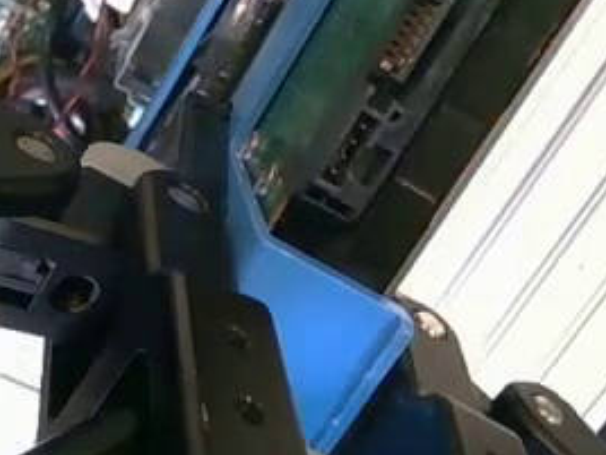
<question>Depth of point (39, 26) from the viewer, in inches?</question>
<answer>16.0 in</answer>
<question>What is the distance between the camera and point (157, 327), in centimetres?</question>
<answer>9.2 cm</answer>
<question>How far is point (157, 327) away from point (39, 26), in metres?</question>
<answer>0.348 m</answer>
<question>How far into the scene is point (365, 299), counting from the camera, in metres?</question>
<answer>0.126 m</answer>
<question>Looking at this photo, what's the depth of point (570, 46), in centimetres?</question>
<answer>48.0 cm</answer>
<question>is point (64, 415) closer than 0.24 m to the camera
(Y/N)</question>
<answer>Y</answer>
